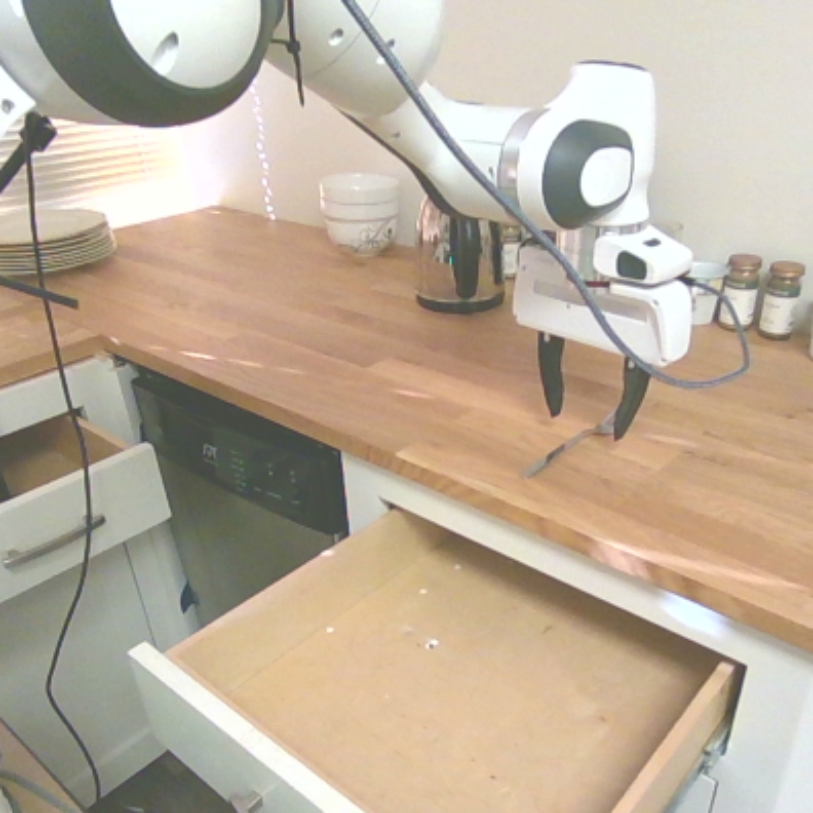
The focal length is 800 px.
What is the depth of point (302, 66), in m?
0.470
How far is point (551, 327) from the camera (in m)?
0.837
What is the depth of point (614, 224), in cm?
72.4
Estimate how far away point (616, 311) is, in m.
0.772
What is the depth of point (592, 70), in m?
0.668
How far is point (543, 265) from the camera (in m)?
0.814
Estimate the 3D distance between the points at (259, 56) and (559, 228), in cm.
35.2
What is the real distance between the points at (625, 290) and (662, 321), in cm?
4.5
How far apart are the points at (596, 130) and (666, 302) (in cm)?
16.4
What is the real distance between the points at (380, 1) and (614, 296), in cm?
38.5
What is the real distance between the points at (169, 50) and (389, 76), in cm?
18.6
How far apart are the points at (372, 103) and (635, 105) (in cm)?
27.8
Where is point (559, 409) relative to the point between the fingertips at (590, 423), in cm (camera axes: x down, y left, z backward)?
-1.8, 3.1, -2.0
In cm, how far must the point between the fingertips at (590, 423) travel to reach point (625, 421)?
5.6
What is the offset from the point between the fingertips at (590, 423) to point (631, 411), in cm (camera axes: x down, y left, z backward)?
-0.8, -3.3, 5.1
